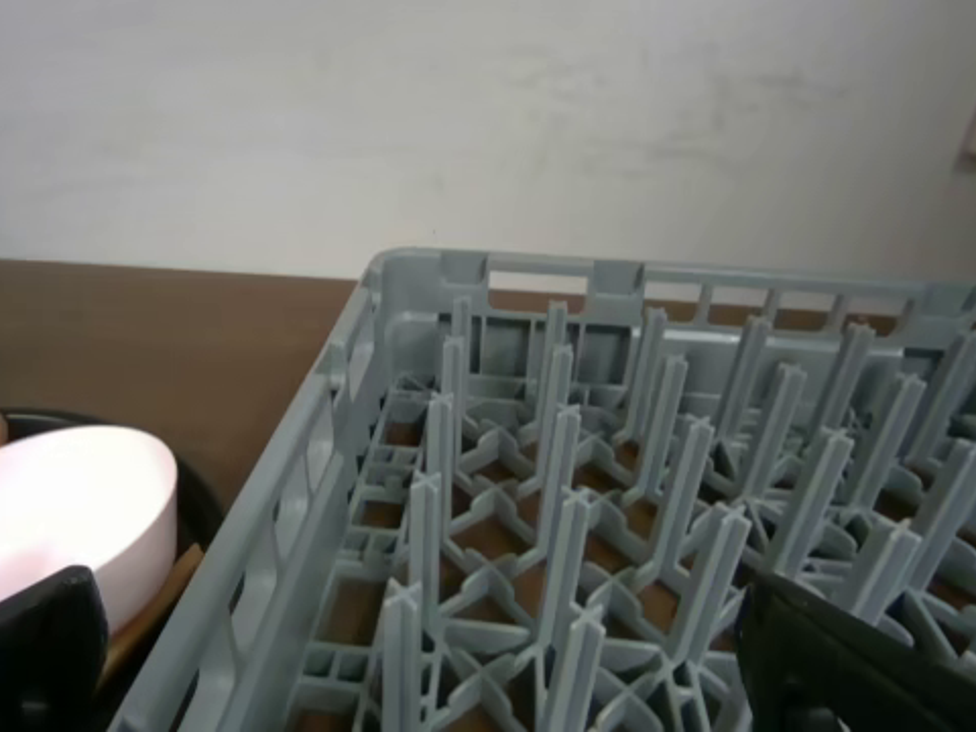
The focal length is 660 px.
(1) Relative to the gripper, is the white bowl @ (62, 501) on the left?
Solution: Yes.
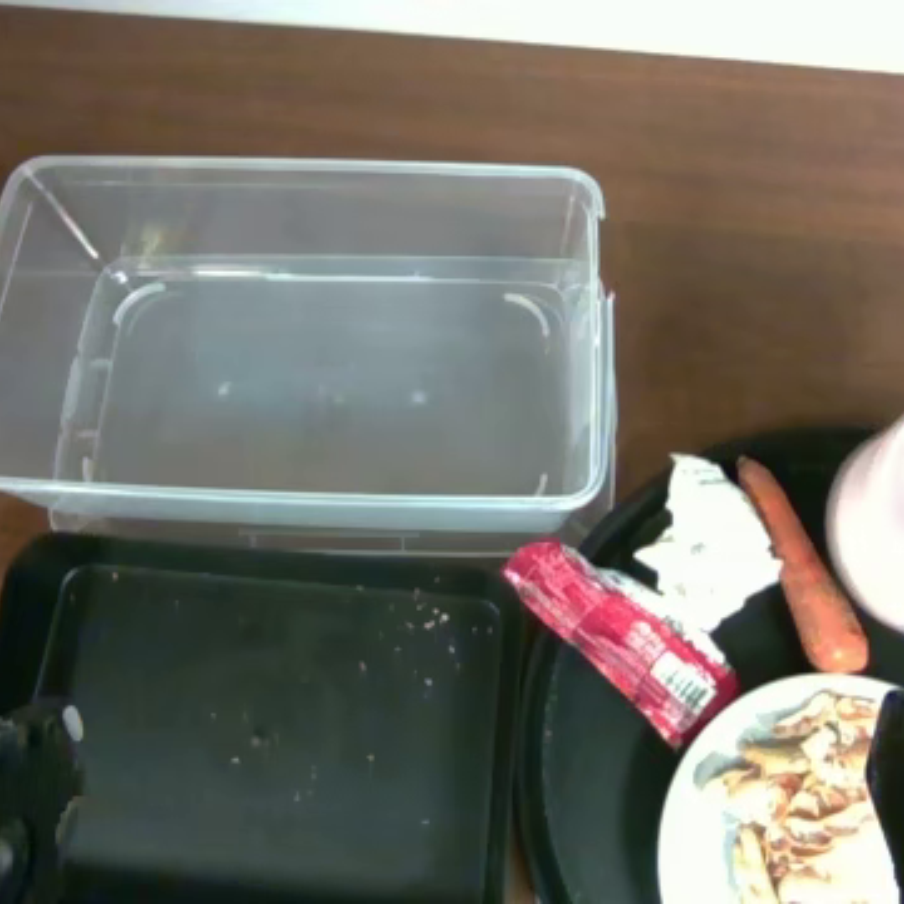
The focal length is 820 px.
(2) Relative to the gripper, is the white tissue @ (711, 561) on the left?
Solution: No.
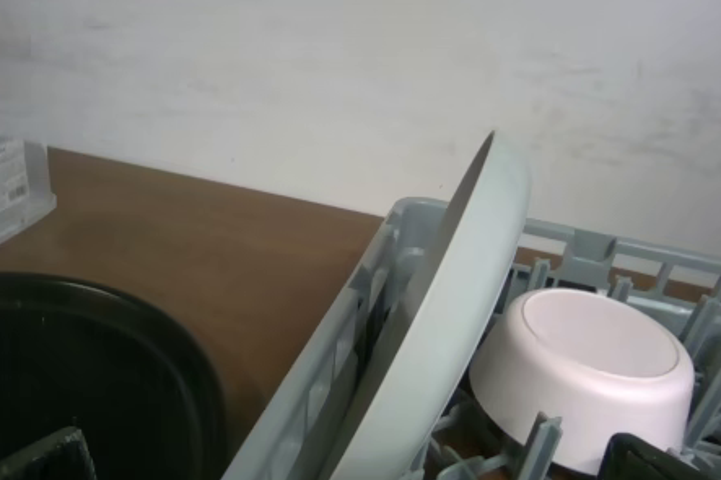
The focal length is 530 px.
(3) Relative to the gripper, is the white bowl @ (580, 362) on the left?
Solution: No.
